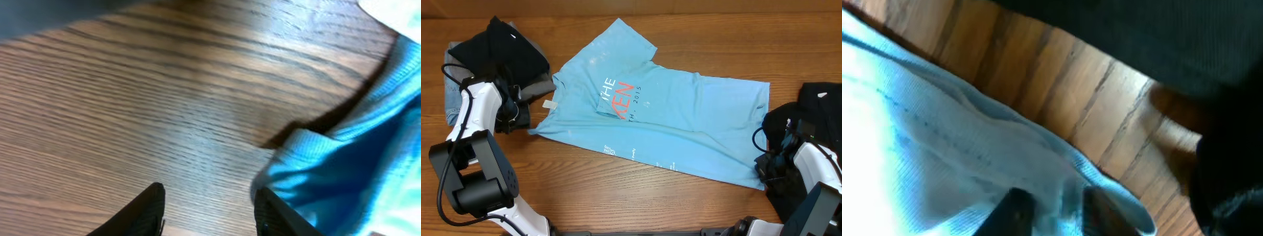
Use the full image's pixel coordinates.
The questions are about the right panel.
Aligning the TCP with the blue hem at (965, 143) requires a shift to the left.
